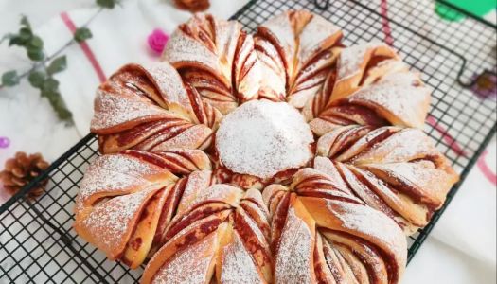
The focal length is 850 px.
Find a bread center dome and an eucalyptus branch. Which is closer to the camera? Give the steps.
Bread center dome: pixel (263, 138), depth ~ 60.5 cm
Eucalyptus branch: pixel (61, 48), depth ~ 77.5 cm
Depths: 60.5 < 77.5
Answer: bread center dome
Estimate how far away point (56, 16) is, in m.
0.78
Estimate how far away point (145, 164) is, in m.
0.59
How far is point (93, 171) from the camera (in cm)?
60.1
